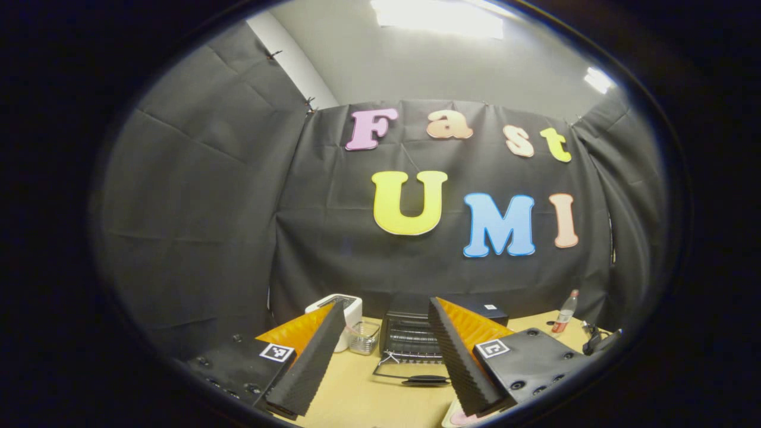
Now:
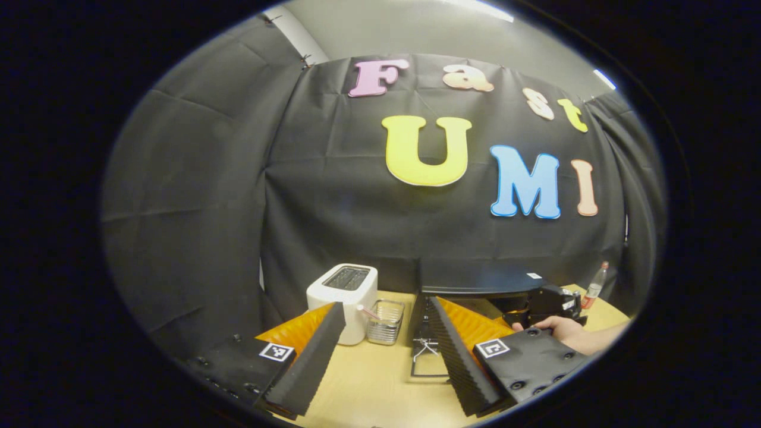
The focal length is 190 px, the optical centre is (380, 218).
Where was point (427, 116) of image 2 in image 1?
[409, 170]
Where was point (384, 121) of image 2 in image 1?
[373, 177]
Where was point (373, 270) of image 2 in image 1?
[359, 299]
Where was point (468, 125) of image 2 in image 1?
[444, 177]
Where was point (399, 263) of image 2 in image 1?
[382, 296]
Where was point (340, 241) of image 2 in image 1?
[335, 276]
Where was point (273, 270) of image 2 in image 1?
[279, 296]
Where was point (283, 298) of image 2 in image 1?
[284, 316]
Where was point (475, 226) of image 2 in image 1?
[449, 266]
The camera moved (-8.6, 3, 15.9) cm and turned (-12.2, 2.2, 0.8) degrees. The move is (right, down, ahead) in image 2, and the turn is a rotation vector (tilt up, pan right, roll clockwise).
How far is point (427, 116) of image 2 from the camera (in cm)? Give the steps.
In image 1: (409, 170)
Lens distortion: too large to triangulate
Depth by eye ≈ 67.0 cm
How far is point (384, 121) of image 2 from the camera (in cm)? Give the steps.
In image 1: (373, 177)
Lens distortion: too large to triangulate
Depth by eye ≈ 68.3 cm
